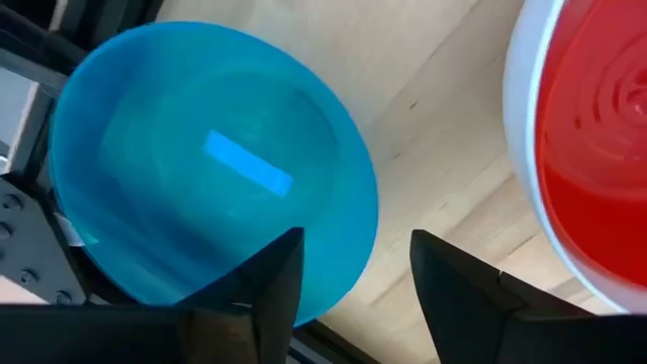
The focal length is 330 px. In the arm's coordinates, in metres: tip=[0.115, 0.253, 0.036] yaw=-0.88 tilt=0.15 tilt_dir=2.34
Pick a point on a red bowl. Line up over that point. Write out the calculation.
Red bowl: at (596, 131)
Where the gripper would land: (363, 193)
Offset right in the picture ≈ 0.090 m
Offset up in the picture ≈ 0.032 m
Picture right, in the arm's axes = (cos(yaw), sin(yaw)) = (cos(-0.88), sin(-0.88)) = (0.637, -0.771)
Picture up, in the arm's axes = (-sin(yaw), cos(yaw)) = (0.771, 0.637)
Move = offset right × picture right + offset up × picture up = 0.090 × (0.637, -0.771) + 0.032 × (0.771, 0.637) = (0.082, -0.049) m
Goal = tip + move = (0.115, 0.253) + (0.082, -0.049) = (0.197, 0.204) m
Distance to move = √(0.082² + (-0.049)²) = 0.096 m
Lined up before the move (within 0.02 m)? 0.096 ≥ 0.02, so no
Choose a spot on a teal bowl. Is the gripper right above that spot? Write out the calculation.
Teal bowl: at (202, 161)
Where the gripper would land: (363, 193)
Offset right in the picture ≈ -0.073 m
Offset up in the picture ≈ 0.014 m
Picture right, in the arm's axes = (cos(yaw), sin(yaw)) = (cos(-0.88), sin(-0.88)) = (0.637, -0.771)
Picture up, in the arm's axes = (-sin(yaw), cos(yaw)) = (0.771, 0.637)
Move = offset right × picture right + offset up × picture up = -0.073 × (0.637, -0.771) + 0.014 × (0.771, 0.637) = (-0.036, 0.065) m
Goal = tip + move = (0.115, 0.253) + (-0.036, 0.065) = (0.079, 0.318) m
Distance to move = √((-0.036)² + 0.065²) = 0.074 m
Lined up (within 0.02 m)? 0.074 ≥ 0.02, so no
